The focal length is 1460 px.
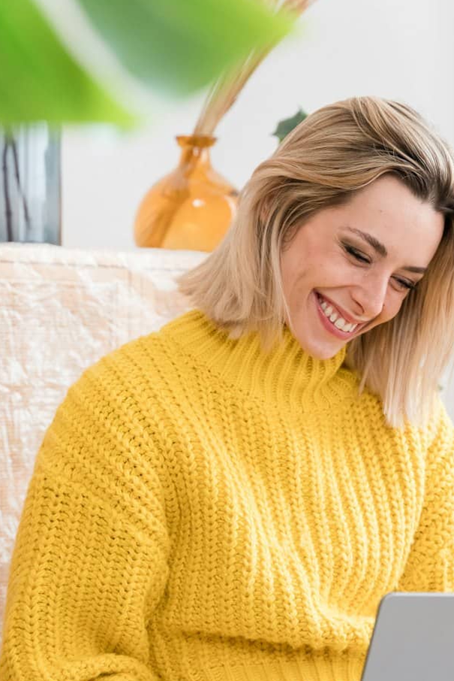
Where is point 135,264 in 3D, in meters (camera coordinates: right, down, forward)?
(-0.10, -0.08, 1.59)

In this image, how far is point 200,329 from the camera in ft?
4.16

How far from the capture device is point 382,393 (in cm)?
132

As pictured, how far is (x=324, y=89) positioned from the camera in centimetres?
213

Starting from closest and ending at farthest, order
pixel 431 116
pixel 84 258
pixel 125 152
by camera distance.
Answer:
1. pixel 84 258
2. pixel 125 152
3. pixel 431 116

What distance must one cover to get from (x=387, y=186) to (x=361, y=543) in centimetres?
31

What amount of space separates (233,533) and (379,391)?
22 centimetres

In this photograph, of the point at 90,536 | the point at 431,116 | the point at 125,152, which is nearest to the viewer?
the point at 90,536

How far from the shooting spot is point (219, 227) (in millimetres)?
1717

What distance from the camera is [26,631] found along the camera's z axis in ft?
3.74

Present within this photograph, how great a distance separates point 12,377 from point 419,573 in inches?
18.2

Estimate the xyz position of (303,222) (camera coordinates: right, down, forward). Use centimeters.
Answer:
(6, -10, 124)

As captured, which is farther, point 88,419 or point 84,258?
point 84,258

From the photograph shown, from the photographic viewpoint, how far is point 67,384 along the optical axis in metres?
1.53

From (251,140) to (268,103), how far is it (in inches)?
2.4

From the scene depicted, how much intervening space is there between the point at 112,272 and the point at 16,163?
0.17 meters

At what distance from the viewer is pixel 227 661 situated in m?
1.21

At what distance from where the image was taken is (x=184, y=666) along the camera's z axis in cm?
121

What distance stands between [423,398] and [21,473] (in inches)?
17.1

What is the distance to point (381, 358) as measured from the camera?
1316mm

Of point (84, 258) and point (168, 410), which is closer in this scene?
point (168, 410)

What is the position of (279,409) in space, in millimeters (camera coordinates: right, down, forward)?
(46, 60, 1263)

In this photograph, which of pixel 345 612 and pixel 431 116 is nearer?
pixel 345 612
